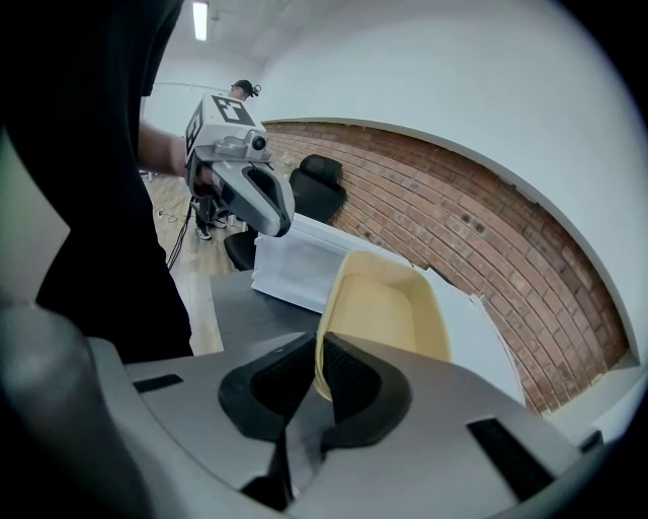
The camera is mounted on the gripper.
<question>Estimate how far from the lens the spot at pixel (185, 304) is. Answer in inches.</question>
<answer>35.1 in</answer>
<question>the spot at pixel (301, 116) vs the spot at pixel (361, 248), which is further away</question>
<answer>the spot at pixel (301, 116)</answer>
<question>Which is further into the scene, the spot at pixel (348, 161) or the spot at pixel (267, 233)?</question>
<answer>the spot at pixel (348, 161)</answer>
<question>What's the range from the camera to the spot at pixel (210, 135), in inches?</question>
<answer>4.7 in</answer>
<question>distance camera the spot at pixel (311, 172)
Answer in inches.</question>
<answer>40.3 in</answer>
